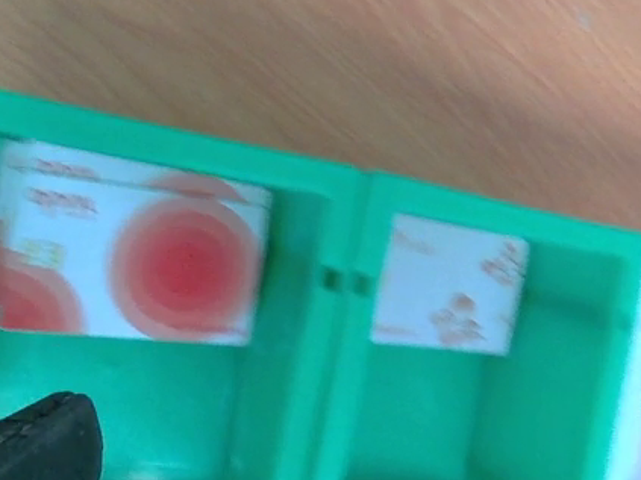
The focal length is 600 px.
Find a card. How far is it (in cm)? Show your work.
Location: (118, 261)
Edges: (6, 247), (258, 286)
Apparent span = sqrt((258 - 6)^2 + (286 - 247)^2) = 255 px
Actual span ≈ 8.6 cm
Distance from the camera = focal length * actual span / apparent span = 600 * 8.6 / 255 = 20.2 cm
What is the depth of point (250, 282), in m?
0.23
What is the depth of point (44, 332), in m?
0.22
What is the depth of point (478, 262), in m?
0.27
